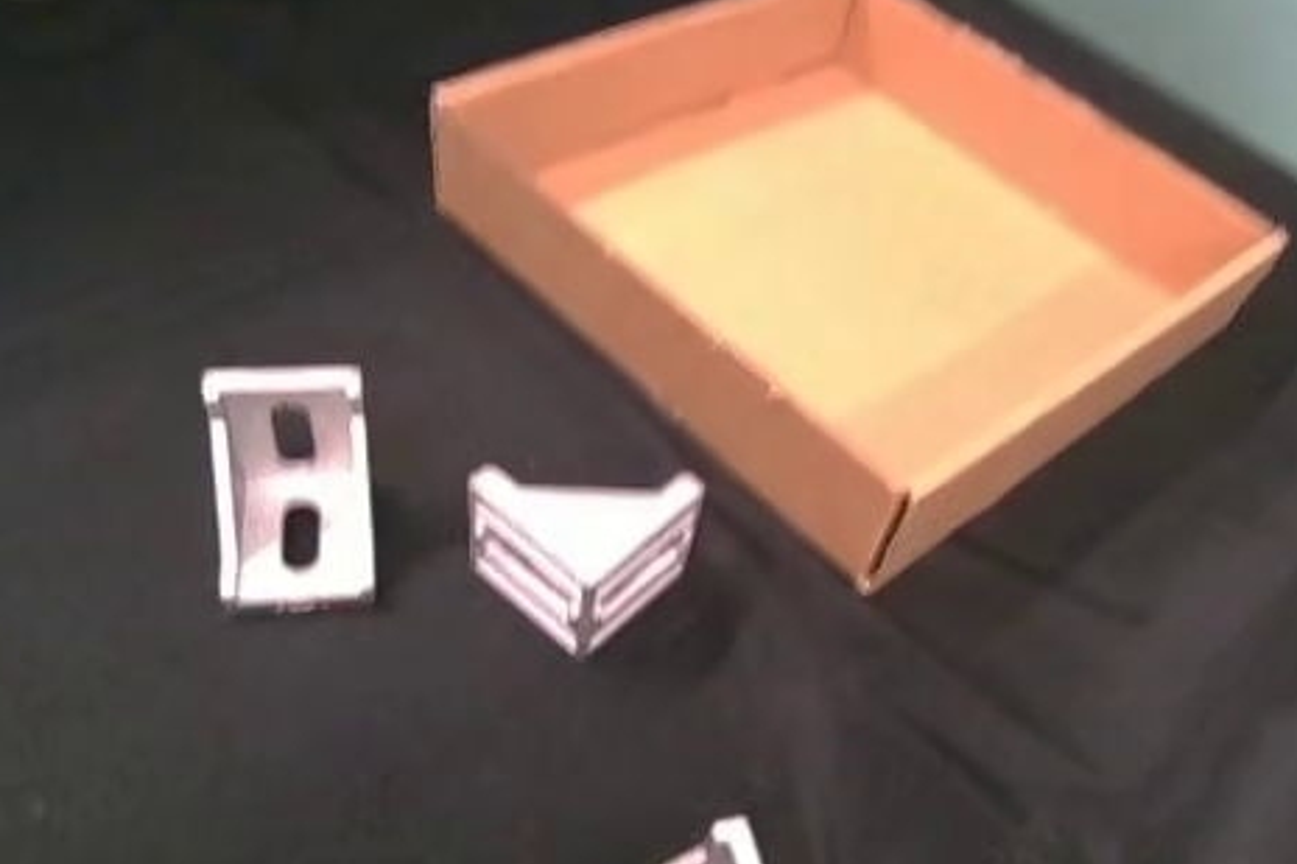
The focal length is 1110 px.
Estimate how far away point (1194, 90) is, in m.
0.744
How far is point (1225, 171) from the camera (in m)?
0.460
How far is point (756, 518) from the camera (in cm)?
30.4
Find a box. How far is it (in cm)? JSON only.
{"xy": [663, 390], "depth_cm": 31.8}
